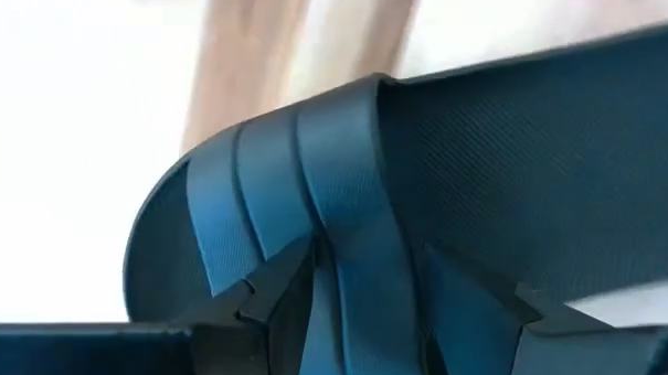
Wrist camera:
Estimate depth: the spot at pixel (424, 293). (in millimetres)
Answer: Around 97 millimetres.
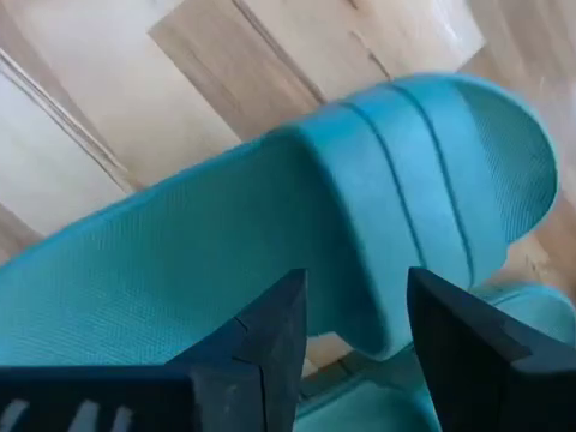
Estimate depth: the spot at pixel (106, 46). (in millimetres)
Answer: Around 166 millimetres.
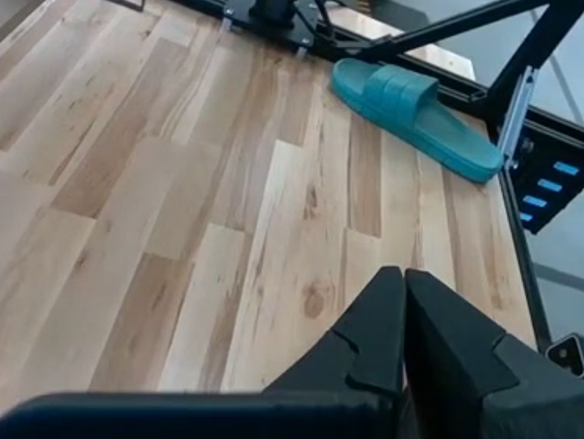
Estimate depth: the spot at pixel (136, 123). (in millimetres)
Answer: Around 536 millimetres.
